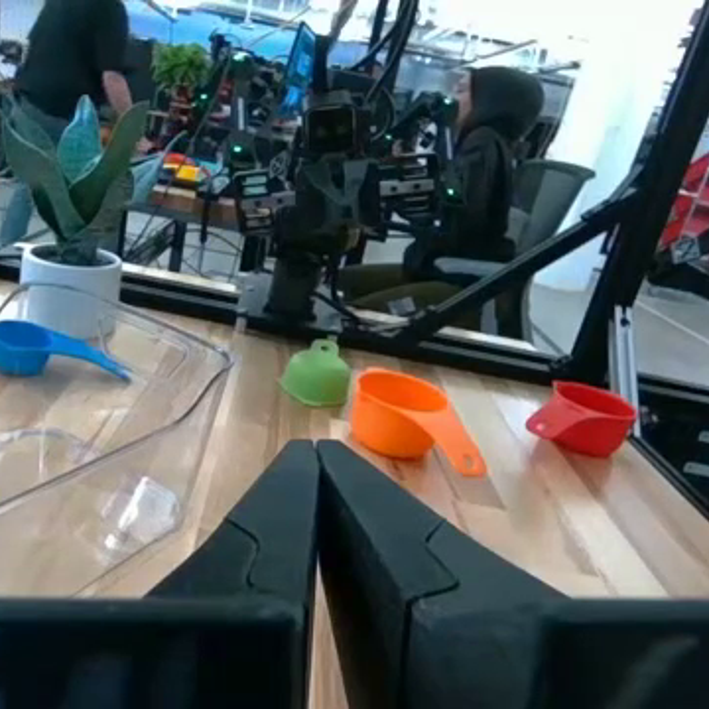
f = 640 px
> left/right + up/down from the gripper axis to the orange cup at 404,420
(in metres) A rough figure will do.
0.10 metres to the right; 0.17 metres down
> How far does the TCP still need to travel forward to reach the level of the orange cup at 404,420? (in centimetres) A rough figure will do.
about 37 centimetres
